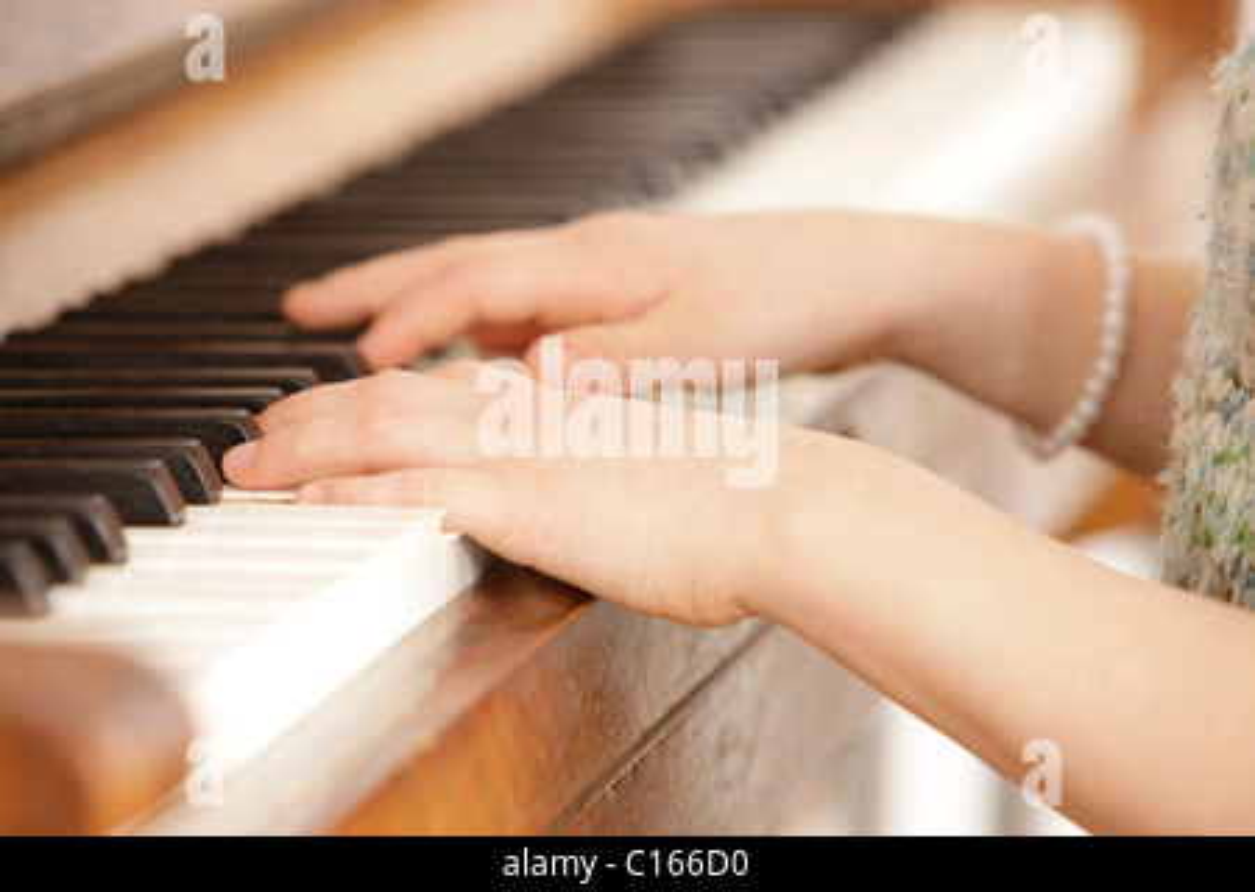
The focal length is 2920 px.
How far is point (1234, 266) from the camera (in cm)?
61.2
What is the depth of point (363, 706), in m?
0.537
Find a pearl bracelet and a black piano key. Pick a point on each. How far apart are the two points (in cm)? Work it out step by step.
Pearl bracelet: pixel (1105, 344), depth: about 77.8 cm
Black piano key: pixel (177, 330), depth: about 71.5 cm
Gap across the image: about 23.8 cm
Depth gap = 77.8 - 71.5 = 6.3 cm
Straight-line distance = sqrt(gap across the image^2 + depth gap^2) = sqrt(23.8^2 + 6.3^2) = 24.6 cm
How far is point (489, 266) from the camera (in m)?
0.717
